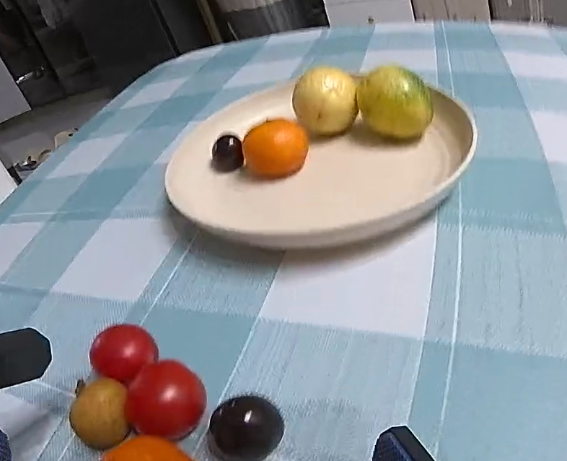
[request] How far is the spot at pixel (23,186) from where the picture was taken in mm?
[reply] 502 mm
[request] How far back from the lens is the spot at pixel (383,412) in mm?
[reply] 175 mm
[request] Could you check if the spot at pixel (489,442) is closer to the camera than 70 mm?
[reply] no
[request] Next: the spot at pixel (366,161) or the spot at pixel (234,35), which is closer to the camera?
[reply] the spot at pixel (366,161)
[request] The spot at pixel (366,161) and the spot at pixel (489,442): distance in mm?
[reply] 212 mm
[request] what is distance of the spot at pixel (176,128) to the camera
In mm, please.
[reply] 479 mm
